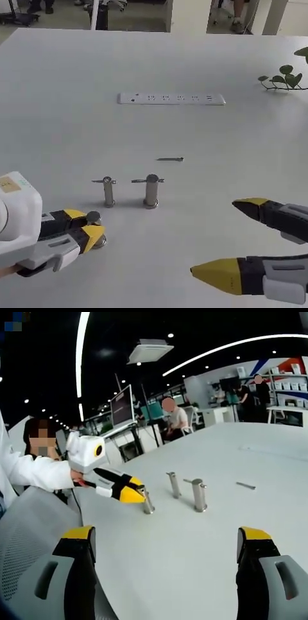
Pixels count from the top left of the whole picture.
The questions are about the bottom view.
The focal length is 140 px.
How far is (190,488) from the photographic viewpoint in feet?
1.051

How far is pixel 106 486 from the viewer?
0.248m

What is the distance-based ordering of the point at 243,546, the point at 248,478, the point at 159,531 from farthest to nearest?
1. the point at 248,478
2. the point at 159,531
3. the point at 243,546

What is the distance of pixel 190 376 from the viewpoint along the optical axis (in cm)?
464.8

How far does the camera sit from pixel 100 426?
4.617 meters

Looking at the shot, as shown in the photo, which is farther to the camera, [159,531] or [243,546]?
[159,531]

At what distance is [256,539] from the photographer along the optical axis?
67 millimetres

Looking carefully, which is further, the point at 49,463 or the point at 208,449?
the point at 208,449

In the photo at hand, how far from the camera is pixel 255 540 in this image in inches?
2.61

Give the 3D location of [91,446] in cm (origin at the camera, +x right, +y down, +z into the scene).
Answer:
(-11.8, -3.8, 24.0)

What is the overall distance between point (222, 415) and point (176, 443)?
326.0cm

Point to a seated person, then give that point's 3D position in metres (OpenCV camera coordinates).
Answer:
[172, 421], at (0.332, -0.824, 2.411)

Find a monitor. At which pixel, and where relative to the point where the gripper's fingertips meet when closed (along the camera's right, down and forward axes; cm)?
(122, 407), offset (-21.9, -45.3, 71.6)

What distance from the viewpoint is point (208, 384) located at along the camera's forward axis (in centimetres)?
456.9

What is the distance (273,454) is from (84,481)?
0.558 m

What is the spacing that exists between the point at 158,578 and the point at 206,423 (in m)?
3.705

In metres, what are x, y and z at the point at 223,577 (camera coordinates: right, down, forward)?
(0.086, 0.139, 0.111)

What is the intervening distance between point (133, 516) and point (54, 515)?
8.05 inches

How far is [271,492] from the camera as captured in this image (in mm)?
203
